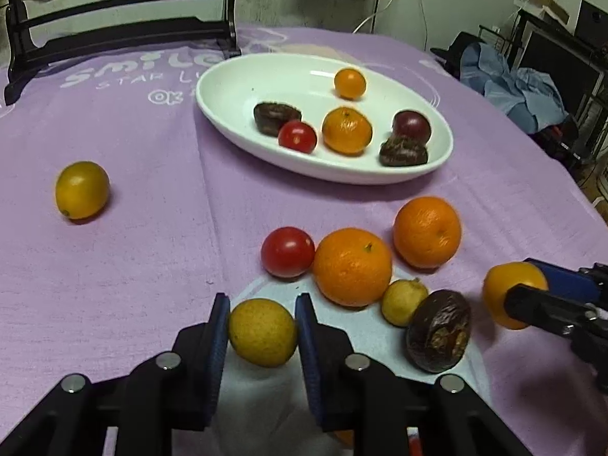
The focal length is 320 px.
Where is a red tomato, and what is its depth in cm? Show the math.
Pixel: (287, 251)
Endpoints: (260, 252), (315, 252)
Apparent size = 315 - 260 = 55 px
Real size ≈ 2.9 cm
Distance = focal length · real size / apparent size = 320 · 2.9 / 55 = 16.9 cm
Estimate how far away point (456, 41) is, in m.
0.924
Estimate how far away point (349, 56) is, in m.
0.438
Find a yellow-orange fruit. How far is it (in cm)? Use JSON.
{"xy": [82, 189], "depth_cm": 17.9}
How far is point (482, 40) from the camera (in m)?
0.855
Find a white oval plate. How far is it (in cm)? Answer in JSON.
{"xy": [230, 111], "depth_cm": 29.2}
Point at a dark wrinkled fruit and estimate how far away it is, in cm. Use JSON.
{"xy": [439, 330], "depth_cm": 12.6}
